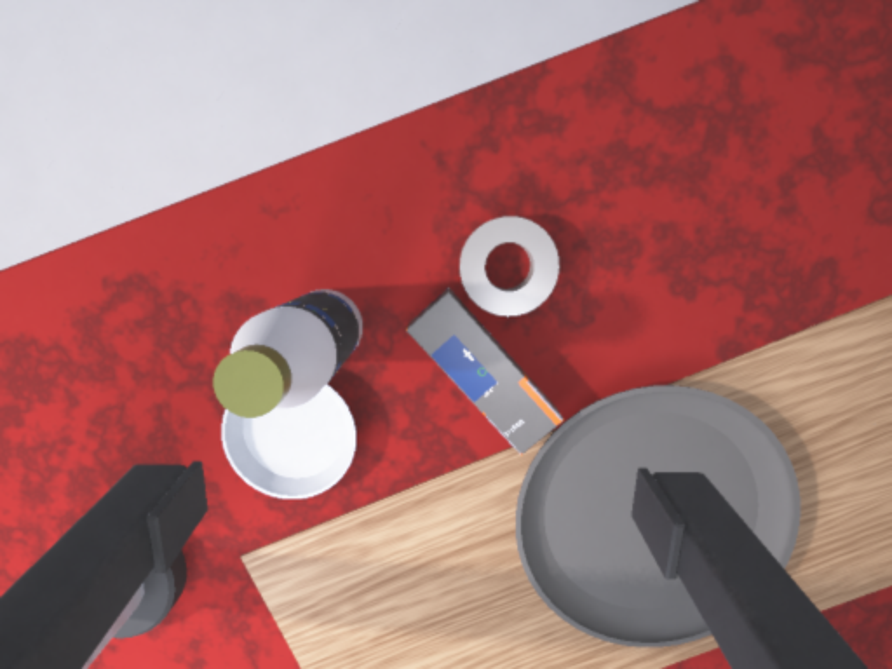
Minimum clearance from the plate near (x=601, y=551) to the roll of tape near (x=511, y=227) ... 7.8 cm
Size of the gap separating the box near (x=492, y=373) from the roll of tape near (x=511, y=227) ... 0.7 cm
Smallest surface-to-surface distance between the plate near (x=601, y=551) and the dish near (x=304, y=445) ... 11.8 cm
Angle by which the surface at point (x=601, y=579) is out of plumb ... 90°
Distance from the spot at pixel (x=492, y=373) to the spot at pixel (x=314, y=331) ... 13.0 cm
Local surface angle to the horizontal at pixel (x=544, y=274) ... 1°
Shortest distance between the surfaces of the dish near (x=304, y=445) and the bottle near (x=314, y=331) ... 0.6 cm
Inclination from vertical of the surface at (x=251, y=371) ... 90°
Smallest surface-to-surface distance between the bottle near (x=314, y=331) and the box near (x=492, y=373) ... 3.2 cm
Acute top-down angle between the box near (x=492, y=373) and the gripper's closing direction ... 47°
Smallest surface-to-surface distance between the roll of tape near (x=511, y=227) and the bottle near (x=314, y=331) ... 7.4 cm
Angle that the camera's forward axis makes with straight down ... 11°
